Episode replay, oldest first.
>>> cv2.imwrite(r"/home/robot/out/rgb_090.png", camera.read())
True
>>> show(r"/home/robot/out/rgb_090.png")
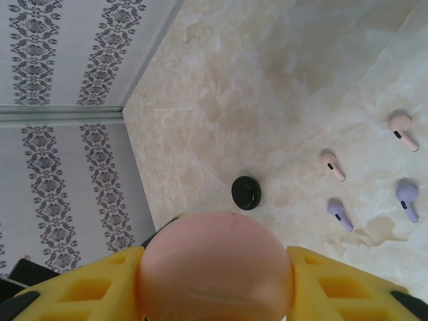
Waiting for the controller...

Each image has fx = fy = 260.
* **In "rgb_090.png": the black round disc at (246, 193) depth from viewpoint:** 0.37 m
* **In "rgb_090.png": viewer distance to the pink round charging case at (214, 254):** 0.07 m
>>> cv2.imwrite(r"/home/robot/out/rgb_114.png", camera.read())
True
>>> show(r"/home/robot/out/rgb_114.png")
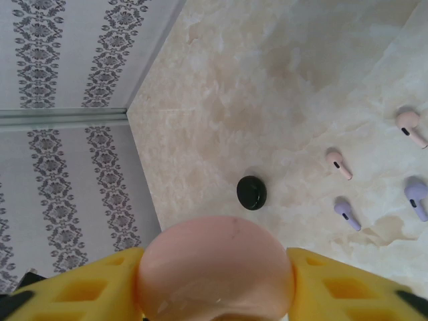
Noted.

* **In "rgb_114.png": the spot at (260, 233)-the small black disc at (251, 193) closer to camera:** The spot at (260, 233)
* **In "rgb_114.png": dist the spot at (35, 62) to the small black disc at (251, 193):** 0.49 m
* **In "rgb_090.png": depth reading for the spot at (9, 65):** 0.51 m
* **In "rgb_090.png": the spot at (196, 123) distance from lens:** 0.47 m
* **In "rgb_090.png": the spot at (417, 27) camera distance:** 0.21 m
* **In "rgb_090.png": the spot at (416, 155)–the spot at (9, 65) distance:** 0.67 m
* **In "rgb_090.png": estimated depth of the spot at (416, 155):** 0.22 m
